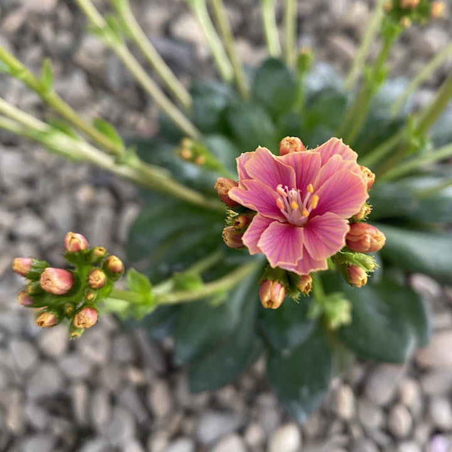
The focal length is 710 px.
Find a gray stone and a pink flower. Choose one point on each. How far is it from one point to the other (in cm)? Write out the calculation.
Gray stone: at (216, 425), depth ≈ 25.9 cm
Pink flower: at (300, 203), depth ≈ 14.9 cm
Difference across the image ≈ 8.0 cm
Depth difference = 25.9 - 14.9 = 11.0 cm
Straight-line distance = √(difference across the image² + depth difference²) = √(8.0² + 11.0²) = 13.6 cm
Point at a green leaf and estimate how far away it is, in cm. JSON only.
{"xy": [230, 344], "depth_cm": 24.4}
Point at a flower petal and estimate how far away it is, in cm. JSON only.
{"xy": [341, 194], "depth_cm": 14.1}
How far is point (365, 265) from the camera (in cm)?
15.2
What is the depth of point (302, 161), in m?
0.143
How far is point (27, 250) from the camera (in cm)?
28.7
